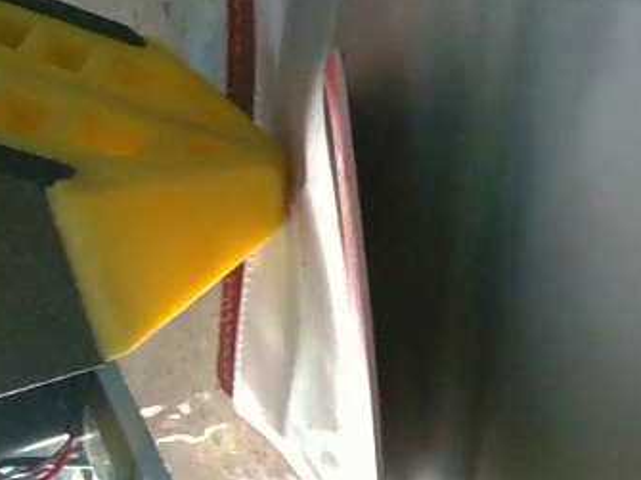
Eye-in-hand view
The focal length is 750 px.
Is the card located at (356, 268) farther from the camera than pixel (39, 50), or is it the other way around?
pixel (39, 50)

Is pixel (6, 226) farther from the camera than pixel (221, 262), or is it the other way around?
pixel (221, 262)

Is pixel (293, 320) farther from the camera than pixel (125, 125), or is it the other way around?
pixel (293, 320)

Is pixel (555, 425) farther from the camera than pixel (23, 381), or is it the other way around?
pixel (23, 381)

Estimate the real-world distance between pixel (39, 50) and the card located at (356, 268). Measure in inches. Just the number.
2.6

